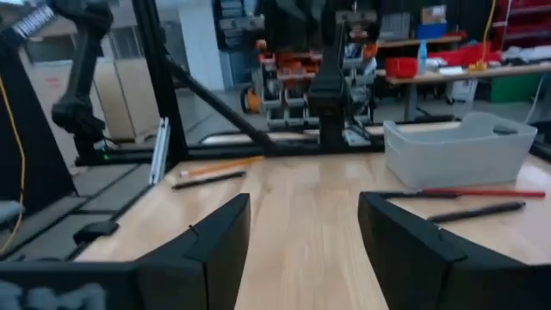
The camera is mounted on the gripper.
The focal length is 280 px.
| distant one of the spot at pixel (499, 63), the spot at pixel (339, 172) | The spot at pixel (499, 63). |
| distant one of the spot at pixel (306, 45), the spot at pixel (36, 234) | The spot at pixel (36, 234). |
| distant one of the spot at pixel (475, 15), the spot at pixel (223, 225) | The spot at pixel (475, 15). |
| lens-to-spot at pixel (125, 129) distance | 12.0 ft. |
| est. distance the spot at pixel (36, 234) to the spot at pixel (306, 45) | 8.3 ft. |
